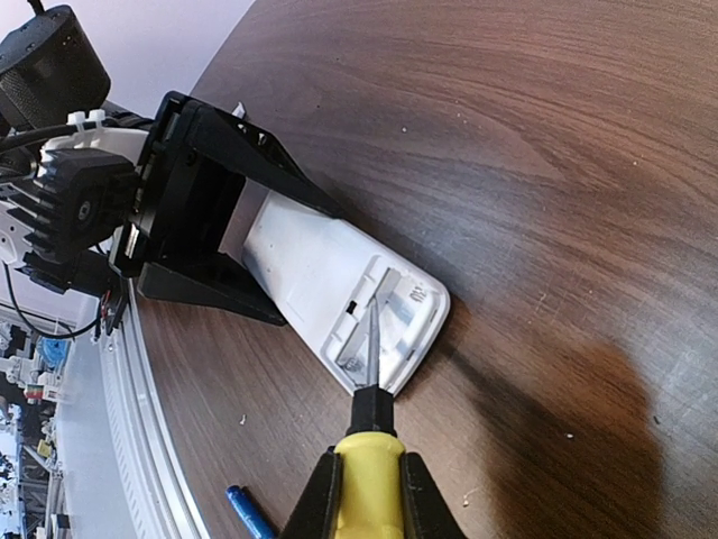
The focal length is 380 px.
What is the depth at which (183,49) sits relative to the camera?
533 millimetres

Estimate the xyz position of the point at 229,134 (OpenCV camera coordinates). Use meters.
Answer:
(-0.059, -0.058, 0.153)

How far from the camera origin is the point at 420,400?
136 millimetres

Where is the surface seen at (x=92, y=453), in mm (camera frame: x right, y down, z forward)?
(-371, 253, 384)

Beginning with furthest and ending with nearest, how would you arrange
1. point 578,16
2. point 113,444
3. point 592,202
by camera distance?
point 113,444 → point 578,16 → point 592,202

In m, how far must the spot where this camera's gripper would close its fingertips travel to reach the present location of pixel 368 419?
0.015

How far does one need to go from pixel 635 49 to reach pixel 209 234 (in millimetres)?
232

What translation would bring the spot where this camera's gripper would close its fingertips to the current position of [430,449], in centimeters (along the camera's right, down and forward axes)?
(2.2, 1.1, 3.4)

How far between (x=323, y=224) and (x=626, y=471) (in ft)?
0.502

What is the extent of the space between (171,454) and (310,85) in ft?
0.990

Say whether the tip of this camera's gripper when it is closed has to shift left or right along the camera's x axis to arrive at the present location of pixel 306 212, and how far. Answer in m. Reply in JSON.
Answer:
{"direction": "left", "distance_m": 0.030}

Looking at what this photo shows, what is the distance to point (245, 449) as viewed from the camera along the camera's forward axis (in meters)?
0.188

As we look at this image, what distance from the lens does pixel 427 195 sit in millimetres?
163

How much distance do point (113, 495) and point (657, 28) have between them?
569mm

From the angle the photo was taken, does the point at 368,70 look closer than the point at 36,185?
No

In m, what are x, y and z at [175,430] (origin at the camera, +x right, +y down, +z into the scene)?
(-0.143, 0.123, 0.246)

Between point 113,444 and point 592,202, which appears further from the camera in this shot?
point 113,444

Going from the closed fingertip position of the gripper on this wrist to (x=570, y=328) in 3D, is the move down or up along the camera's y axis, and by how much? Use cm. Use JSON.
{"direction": "up", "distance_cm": 3.5}

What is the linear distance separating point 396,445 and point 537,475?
54 millimetres

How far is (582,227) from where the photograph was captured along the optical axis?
115mm

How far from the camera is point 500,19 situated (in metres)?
0.167

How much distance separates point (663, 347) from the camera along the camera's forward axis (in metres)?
0.088

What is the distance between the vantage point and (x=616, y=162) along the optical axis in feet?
0.369

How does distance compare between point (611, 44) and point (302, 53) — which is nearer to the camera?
point (611, 44)

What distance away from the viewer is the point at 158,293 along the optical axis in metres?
0.168

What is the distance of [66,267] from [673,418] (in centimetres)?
57.7

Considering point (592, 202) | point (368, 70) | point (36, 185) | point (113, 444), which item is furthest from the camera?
point (113, 444)
